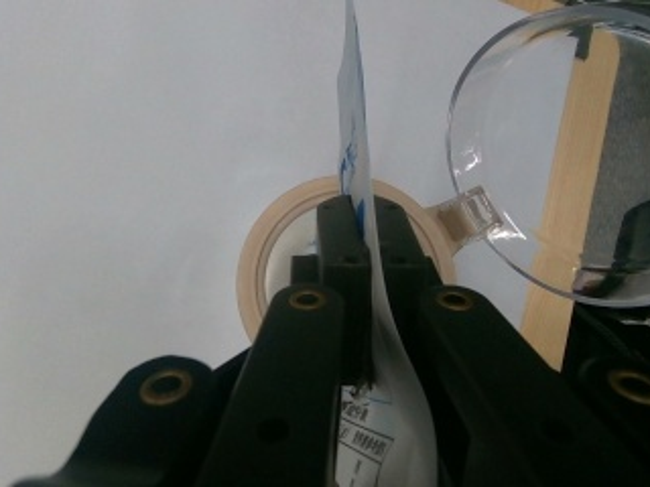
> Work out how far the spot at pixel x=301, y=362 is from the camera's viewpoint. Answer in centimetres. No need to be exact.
About 6 centimetres.
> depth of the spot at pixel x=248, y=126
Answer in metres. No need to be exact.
About 0.26 metres.
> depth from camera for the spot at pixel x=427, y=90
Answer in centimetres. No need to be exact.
About 28 centimetres.
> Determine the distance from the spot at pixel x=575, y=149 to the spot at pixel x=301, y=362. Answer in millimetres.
About 313 millimetres.
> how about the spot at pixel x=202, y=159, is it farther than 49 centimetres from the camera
No.
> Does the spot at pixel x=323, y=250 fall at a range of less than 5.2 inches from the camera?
Yes.
